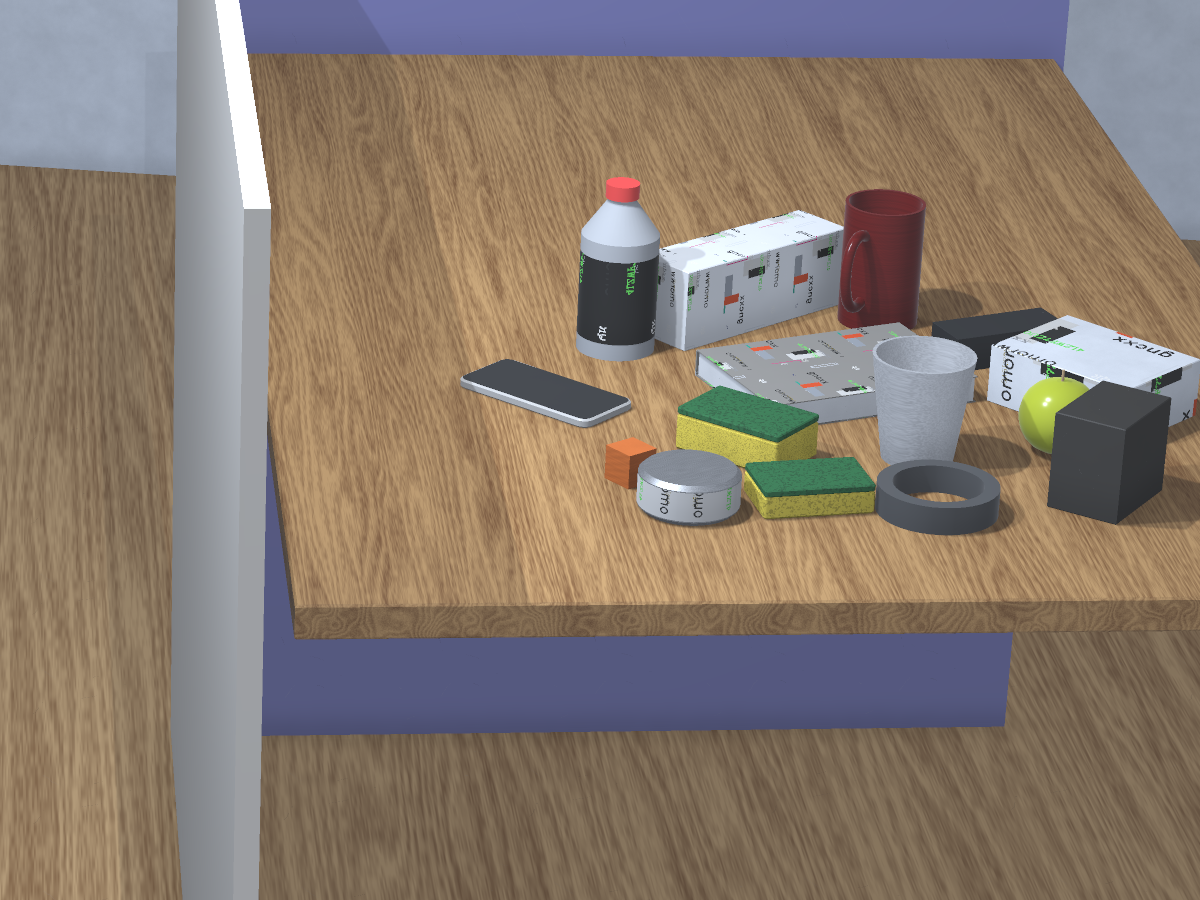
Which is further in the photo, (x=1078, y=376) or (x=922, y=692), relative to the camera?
(x=922, y=692)

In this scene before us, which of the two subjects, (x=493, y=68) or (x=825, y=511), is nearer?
(x=825, y=511)

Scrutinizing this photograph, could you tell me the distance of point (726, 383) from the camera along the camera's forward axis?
3839mm

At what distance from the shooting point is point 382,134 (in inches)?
175.62

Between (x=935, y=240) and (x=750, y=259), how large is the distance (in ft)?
1.112

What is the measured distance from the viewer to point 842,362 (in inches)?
152.19

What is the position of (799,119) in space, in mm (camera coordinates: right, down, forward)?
(206, -342, 4567)

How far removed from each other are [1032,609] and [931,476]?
21.9cm

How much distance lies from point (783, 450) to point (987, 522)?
189 mm

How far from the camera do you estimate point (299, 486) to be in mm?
3617

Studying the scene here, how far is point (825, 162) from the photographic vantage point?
14.577 ft

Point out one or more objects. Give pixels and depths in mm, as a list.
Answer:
- sponge [809,487]: 3598 mm
- can [689,487]: 3565 mm

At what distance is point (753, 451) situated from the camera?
3.683m

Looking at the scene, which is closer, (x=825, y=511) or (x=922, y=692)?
(x=825, y=511)

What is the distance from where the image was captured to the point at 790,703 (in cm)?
506.7

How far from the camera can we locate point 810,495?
3600 millimetres

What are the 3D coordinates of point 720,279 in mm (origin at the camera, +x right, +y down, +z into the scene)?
(108, -152, 3942)

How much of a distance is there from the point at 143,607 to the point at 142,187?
5.004 feet
